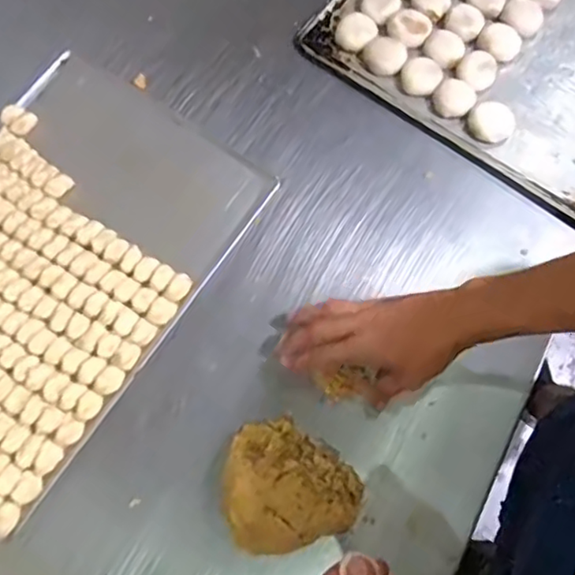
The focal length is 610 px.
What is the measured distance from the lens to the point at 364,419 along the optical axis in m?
0.653

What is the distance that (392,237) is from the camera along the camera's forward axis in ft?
2.394

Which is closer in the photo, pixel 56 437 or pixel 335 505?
pixel 335 505

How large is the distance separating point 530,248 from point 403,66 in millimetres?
270

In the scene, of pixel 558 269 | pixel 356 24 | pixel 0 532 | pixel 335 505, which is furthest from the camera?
pixel 356 24

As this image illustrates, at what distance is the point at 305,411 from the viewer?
65.5 cm

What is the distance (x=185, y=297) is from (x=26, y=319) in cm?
17.5

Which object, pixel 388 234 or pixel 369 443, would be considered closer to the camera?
pixel 369 443

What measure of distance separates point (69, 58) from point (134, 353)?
396 mm

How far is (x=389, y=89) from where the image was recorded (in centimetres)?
72.8

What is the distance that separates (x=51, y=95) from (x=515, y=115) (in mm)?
589

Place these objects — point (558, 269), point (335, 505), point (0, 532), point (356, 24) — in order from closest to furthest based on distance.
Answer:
1. point (558, 269)
2. point (335, 505)
3. point (0, 532)
4. point (356, 24)

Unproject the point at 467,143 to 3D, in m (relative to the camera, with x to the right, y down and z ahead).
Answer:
(0.215, -0.172, 0.698)

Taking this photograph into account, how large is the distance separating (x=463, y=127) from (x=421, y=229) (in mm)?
133

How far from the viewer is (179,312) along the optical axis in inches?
27.90

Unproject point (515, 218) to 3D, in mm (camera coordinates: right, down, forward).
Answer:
(268, -81, 685)

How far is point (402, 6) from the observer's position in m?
0.736

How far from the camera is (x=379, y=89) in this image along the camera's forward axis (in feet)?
2.402

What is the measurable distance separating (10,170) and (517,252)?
613 millimetres

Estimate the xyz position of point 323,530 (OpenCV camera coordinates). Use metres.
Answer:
(0.037, 0.230, 0.604)

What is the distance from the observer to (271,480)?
1.958 ft

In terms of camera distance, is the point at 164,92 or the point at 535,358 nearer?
the point at 535,358

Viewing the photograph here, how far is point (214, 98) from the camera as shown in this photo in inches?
29.91
